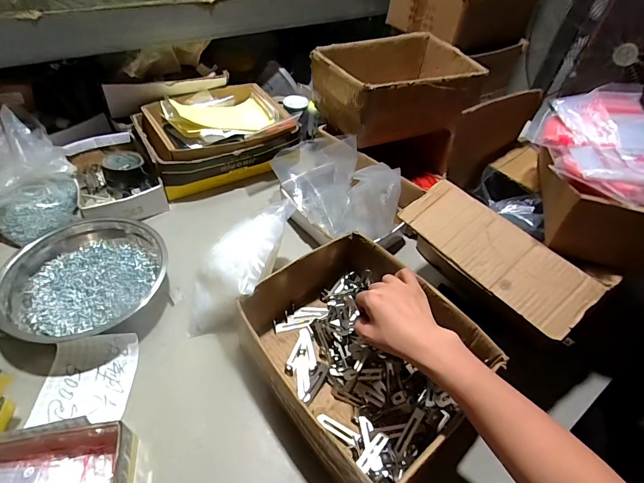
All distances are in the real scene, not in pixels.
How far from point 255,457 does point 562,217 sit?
53.7cm

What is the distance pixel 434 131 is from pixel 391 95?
16.5 centimetres

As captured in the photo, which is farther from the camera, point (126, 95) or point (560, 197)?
point (126, 95)

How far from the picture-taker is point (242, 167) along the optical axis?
858 millimetres

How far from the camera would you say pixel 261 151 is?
84.7 centimetres

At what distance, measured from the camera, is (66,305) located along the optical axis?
59.9 centimetres

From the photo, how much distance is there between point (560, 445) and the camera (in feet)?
1.158

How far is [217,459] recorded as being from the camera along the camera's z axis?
49.0cm

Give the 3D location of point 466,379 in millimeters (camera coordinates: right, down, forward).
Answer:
(151, 145, 380)

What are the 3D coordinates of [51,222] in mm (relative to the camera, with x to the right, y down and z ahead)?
(-529, -37, 709)

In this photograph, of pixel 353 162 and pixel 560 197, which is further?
pixel 353 162

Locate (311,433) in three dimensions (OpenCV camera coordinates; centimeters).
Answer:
(-1.4, 26.5, 50.2)

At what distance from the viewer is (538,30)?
1.950m

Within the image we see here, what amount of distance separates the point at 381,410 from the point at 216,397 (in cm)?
24.4

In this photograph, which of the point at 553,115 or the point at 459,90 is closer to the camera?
the point at 553,115

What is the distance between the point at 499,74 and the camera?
103.6 centimetres

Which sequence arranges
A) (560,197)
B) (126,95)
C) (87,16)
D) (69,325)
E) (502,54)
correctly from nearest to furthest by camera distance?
(560,197), (69,325), (87,16), (126,95), (502,54)

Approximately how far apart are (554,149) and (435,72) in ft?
1.630

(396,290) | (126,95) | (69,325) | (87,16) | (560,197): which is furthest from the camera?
(126,95)

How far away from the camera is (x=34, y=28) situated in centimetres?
67.2

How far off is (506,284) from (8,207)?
0.883 meters

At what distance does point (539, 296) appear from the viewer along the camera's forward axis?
0.504 meters

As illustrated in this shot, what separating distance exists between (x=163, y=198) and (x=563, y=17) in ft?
6.820
